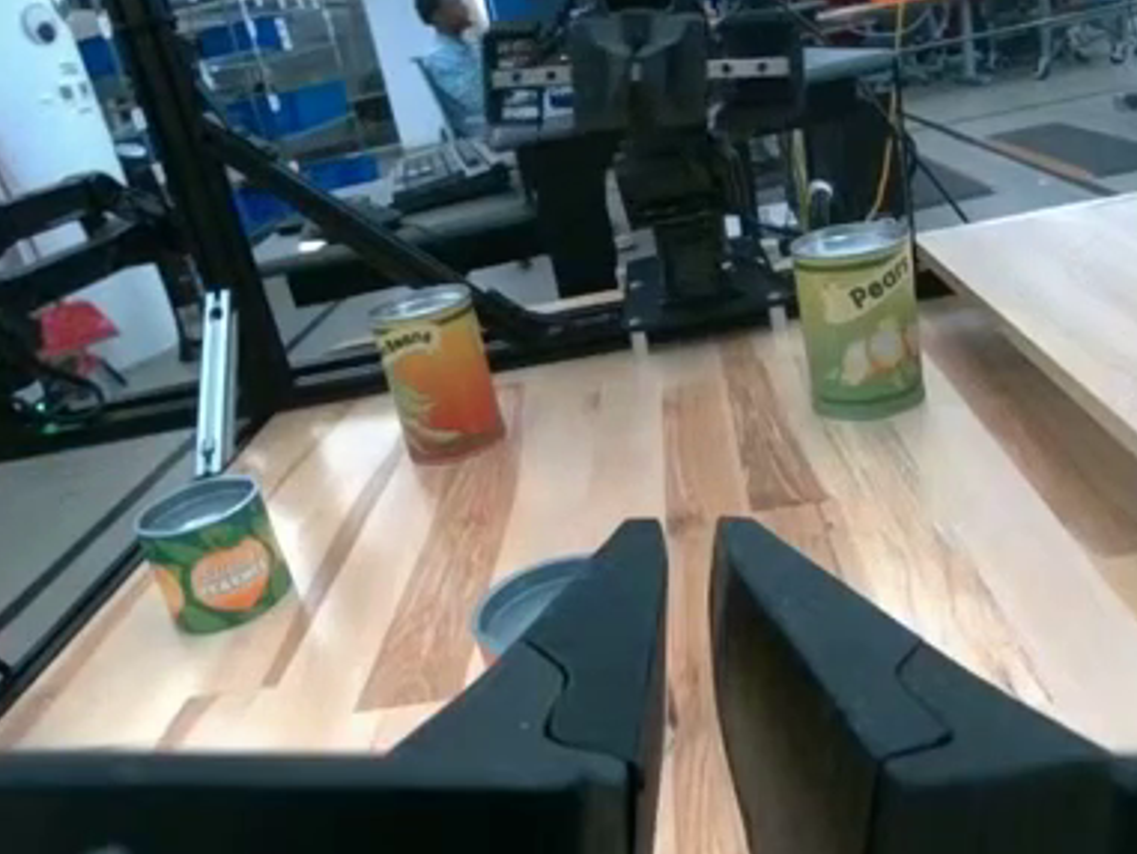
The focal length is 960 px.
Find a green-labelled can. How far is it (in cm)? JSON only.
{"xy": [854, 258], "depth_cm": 55.8}
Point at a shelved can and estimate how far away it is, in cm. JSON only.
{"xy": [428, 335], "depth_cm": 63.9}
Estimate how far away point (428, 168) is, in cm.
138.5
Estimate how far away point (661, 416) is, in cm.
65.2
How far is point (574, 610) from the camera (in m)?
0.080
